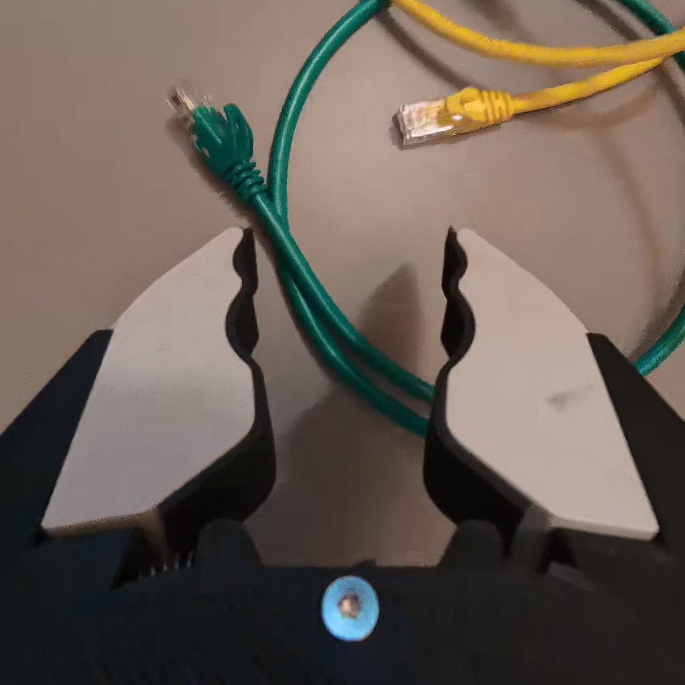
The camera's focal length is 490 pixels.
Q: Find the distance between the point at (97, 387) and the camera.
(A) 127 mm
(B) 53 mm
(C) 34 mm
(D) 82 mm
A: D
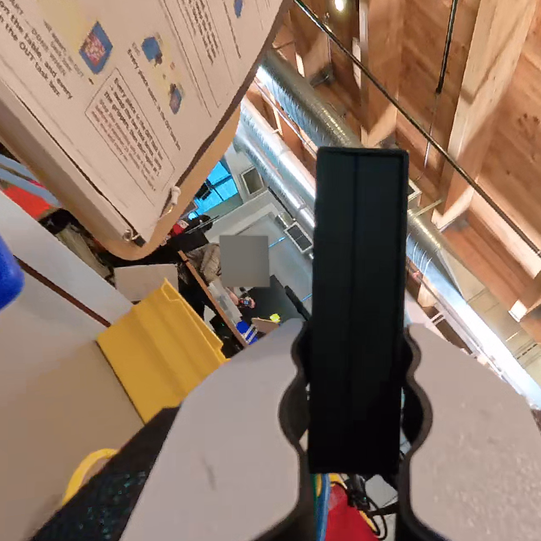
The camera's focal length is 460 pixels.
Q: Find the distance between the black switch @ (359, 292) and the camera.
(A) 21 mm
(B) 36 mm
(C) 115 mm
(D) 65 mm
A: C
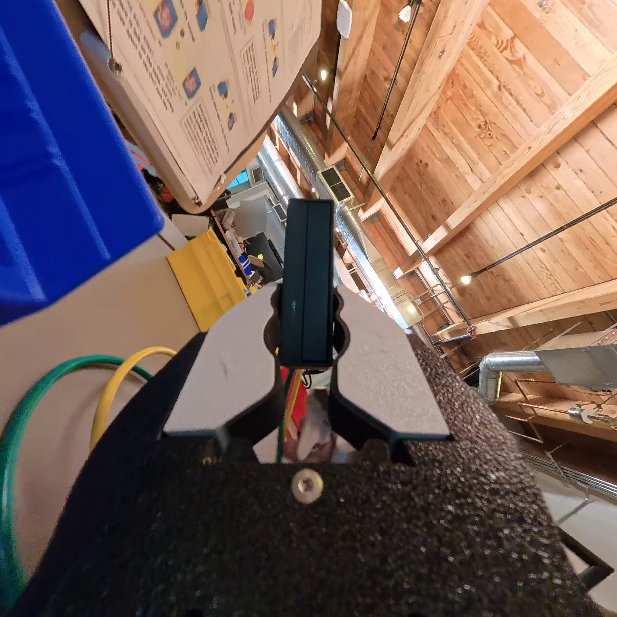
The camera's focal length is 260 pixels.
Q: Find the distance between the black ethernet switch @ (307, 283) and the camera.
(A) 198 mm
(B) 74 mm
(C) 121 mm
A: C
